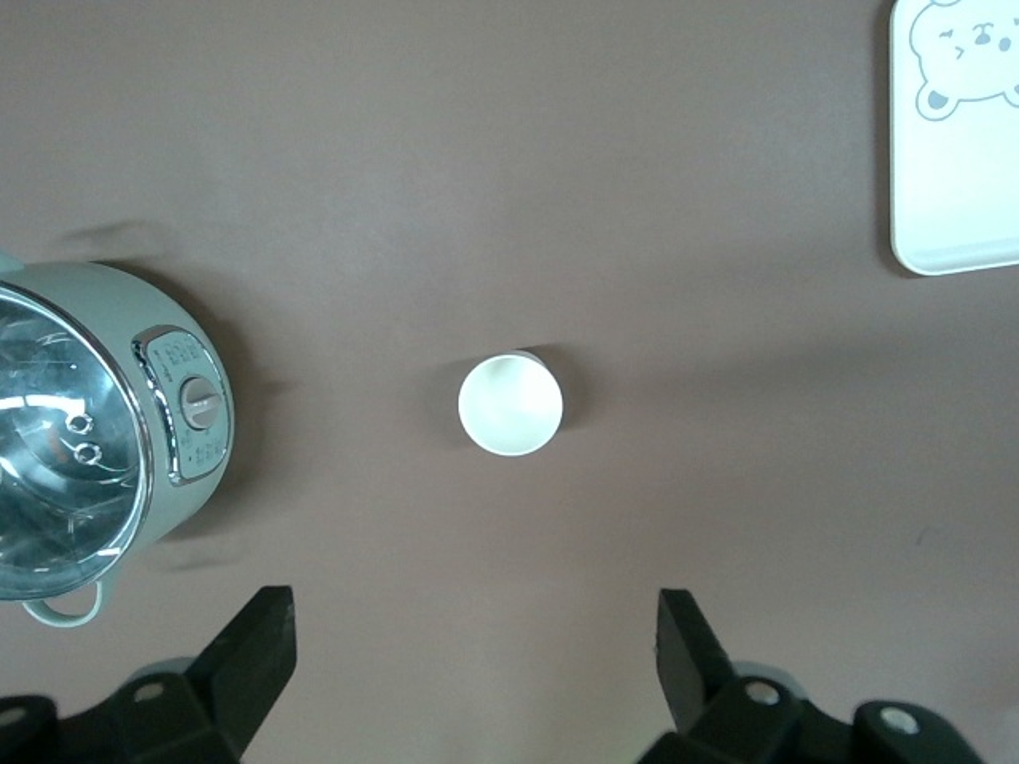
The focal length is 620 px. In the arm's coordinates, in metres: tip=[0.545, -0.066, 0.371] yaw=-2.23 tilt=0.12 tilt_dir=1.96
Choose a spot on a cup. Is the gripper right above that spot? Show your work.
Cup: pixel (511, 397)
Going straight down, the gripper lands at: (527, 385)
Gap right in the image ≈ -0.013 m
Gap up in the image ≈ -0.009 m
Image right, in the arm's axes = (cos(yaw), sin(yaw)) = (cos(-2.23), sin(-2.23)) = (-0.612, -0.790)
Image up, in the arm's axes = (-sin(yaw), cos(yaw)) = (0.790, -0.612)
Move = gap right × image right + gap up × image up = -0.013 × (-0.612, -0.790) + (-0.009) × (0.790, -0.612) = (0.001, 0.016) m
Target = tip + move = (0.545, -0.066) + (0.001, 0.016) = (0.546, -0.050) m
Length of the move = √(0.001² + 0.016²) = 0.016 m
Lined up (within 0.02 m)? 0.016 < 0.02, so yes
